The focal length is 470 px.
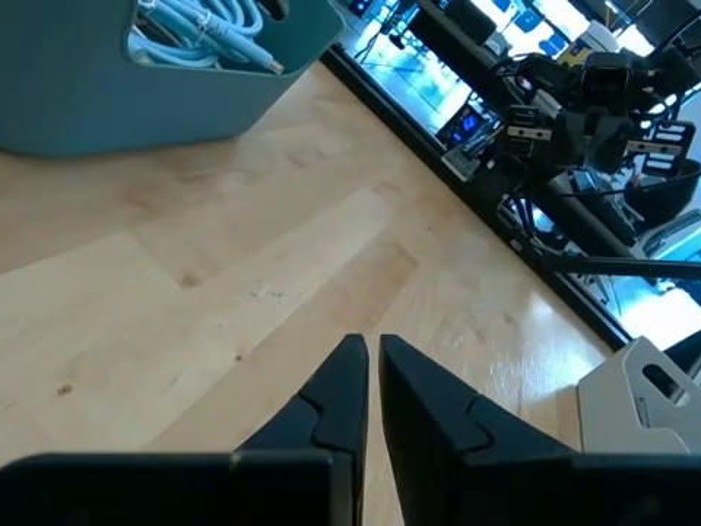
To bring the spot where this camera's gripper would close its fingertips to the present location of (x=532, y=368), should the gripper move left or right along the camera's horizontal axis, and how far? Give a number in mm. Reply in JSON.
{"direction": "right", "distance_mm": 166}

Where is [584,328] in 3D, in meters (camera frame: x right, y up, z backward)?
(0.318, -0.089, -0.655)

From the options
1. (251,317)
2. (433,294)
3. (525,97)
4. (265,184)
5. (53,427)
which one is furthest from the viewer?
(525,97)

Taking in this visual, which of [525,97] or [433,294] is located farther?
[525,97]

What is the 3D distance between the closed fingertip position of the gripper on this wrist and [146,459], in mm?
78

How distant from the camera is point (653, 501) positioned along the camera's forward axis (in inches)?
1.45

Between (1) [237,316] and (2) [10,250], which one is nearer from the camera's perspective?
(2) [10,250]

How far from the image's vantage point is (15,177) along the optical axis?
0.729 feet

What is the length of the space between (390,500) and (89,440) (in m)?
0.15

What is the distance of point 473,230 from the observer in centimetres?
62.6

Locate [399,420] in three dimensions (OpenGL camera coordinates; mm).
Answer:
(9, -29, -87)

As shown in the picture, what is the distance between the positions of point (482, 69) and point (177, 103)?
0.89 meters

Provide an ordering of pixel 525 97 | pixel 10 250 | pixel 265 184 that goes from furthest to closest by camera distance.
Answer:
pixel 525 97 > pixel 265 184 > pixel 10 250

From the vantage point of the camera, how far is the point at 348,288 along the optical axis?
13.57 inches

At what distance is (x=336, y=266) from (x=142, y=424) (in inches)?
7.63

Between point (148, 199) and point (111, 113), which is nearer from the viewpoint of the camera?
point (111, 113)

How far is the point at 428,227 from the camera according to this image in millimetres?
528

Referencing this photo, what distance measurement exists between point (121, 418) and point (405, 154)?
54.7cm

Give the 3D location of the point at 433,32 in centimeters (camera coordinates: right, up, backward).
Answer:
(17.6, 49.4, -102.6)

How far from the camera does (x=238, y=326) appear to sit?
254mm

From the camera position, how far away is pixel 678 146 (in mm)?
520

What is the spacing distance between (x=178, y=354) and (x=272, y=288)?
0.09 meters

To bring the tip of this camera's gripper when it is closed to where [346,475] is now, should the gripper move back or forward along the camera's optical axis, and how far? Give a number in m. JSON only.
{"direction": "back", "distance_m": 0.064}

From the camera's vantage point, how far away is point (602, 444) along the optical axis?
0.40 metres

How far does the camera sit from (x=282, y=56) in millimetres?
394

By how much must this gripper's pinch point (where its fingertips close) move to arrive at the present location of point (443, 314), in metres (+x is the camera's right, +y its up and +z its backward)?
(0.075, -0.025, -0.302)

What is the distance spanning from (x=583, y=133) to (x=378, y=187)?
0.26 meters
